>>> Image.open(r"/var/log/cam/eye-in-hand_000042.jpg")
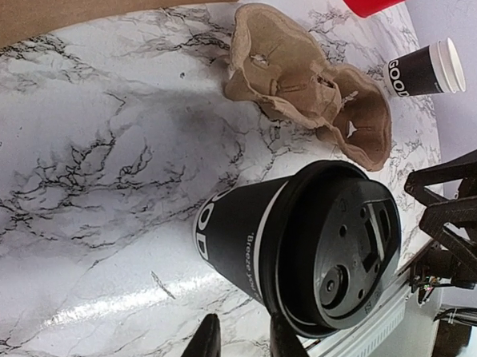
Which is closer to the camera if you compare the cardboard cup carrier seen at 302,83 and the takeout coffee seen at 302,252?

The takeout coffee.

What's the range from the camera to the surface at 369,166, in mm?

255 millimeters.

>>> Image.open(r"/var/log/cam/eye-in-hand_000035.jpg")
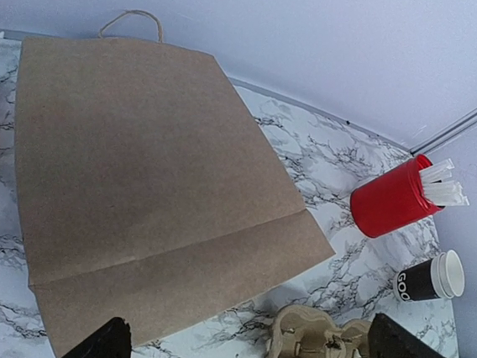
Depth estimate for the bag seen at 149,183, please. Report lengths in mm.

214 millimeters.

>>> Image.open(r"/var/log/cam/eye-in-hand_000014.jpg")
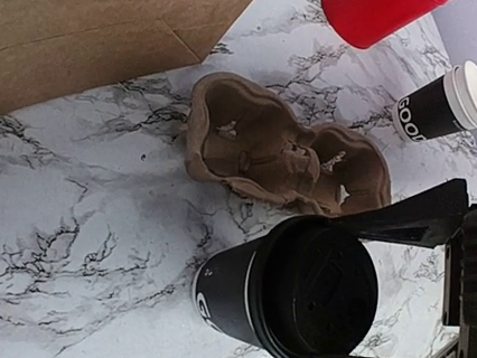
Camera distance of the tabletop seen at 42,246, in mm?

227 millimeters.

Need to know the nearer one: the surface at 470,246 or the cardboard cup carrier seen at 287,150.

The surface at 470,246.

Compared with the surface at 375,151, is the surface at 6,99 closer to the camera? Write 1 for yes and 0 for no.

1

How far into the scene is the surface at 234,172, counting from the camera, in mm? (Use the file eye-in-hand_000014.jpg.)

320 millimeters.

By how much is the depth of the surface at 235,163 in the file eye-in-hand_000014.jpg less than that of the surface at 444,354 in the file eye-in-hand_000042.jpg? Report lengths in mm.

1433 millimeters.

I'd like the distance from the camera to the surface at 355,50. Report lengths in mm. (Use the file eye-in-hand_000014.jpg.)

476 millimeters.

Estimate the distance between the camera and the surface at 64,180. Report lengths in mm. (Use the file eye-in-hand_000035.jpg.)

179 millimeters.

